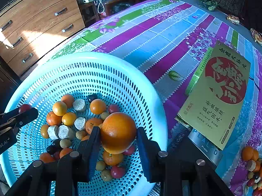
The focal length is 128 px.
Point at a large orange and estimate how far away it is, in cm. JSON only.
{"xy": [118, 132], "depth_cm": 10.4}
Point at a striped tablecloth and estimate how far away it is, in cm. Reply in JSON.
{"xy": [160, 28], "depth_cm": 47.0}
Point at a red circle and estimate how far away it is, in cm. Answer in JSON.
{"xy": [220, 93], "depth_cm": 19.3}
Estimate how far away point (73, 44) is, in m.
0.464
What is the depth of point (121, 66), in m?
0.244
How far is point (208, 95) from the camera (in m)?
0.200
